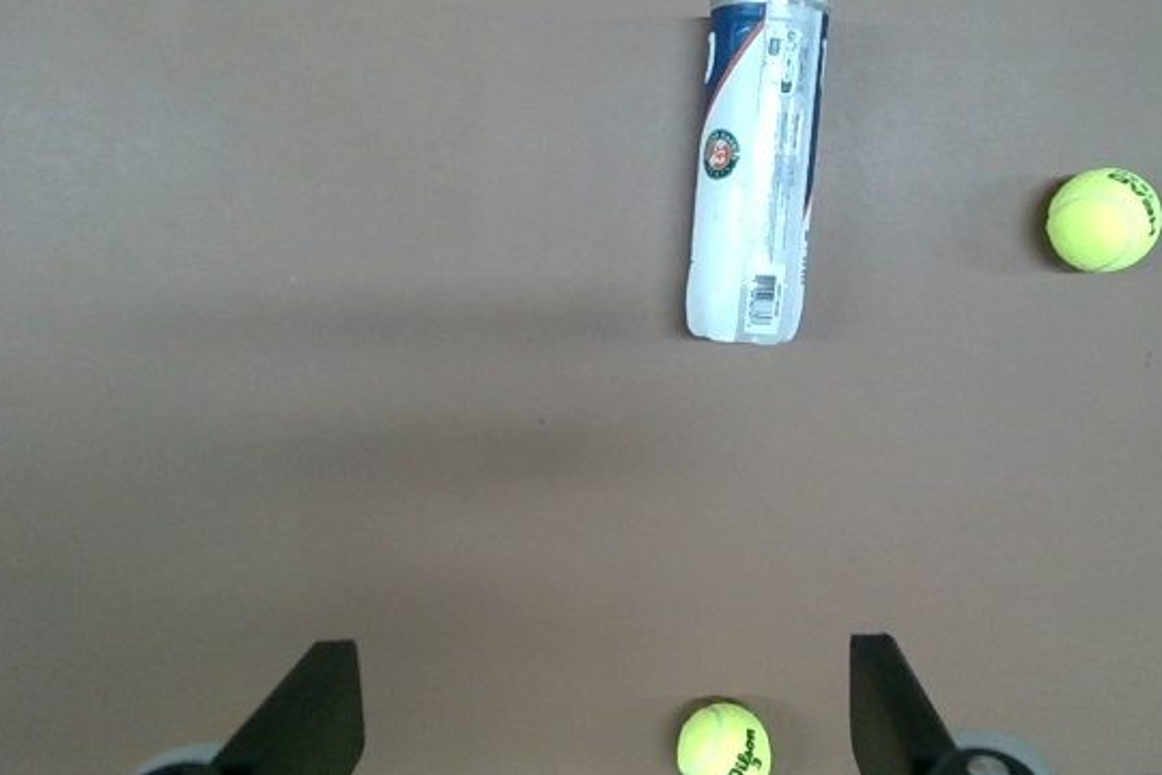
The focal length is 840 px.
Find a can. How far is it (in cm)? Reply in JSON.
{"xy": [769, 39], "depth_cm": 48.3}
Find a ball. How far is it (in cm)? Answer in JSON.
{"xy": [1102, 214], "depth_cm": 51.4}
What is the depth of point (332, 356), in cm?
58.8
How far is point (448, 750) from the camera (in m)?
0.635
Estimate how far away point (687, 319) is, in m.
0.538
